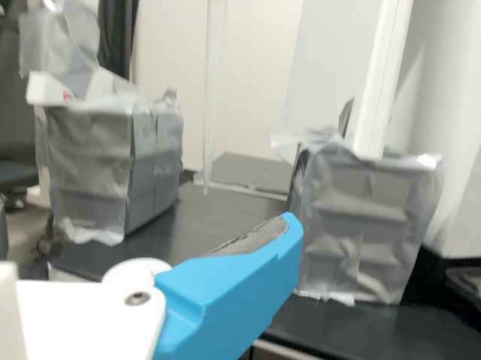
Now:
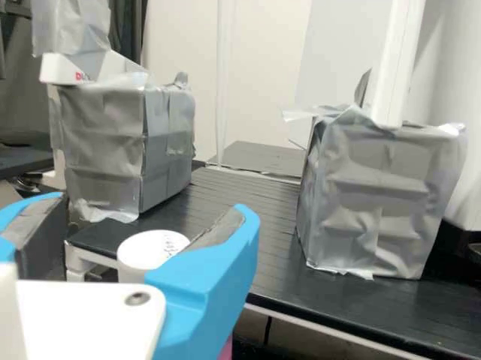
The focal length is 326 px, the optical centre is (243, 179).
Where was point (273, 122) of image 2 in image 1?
[262, 132]
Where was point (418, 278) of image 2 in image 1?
[398, 303]
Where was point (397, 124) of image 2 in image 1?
[378, 155]
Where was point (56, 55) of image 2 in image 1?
[44, 75]
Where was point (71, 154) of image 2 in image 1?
[56, 174]
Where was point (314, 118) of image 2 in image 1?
[299, 144]
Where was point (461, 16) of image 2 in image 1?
[441, 50]
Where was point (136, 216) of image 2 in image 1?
[121, 238]
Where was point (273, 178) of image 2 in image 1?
[261, 194]
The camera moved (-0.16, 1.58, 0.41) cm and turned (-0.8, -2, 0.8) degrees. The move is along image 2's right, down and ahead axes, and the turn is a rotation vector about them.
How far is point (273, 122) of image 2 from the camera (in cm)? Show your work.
Same point in image 1: (262, 132)
Lens distortion: small
Corrected for the turn = (262, 132) rotated by (0.8, 2, -0.8) degrees = (273, 127)
Parallax in y = 127 - 122 = 5 px, too small to triangulate
Estimated depth ~ 112.2 cm
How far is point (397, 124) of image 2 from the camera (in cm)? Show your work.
Same point in image 1: (378, 155)
Lens distortion: small
Corrected for the turn = (378, 155) rotated by (0.8, 2, -0.8) degrees = (391, 148)
Parallax in y = 148 - 124 = 24 px
Pixels from centre = 148 - 179 = -31 px
Depth = (focal length * move down - pixels from centre * move ahead) / parallax = (326 * 1.58 - (-31) * 0.41) / 24 = (515.08 - (-12.71)) / 24 = 527.79 / 24 = 22.0 cm
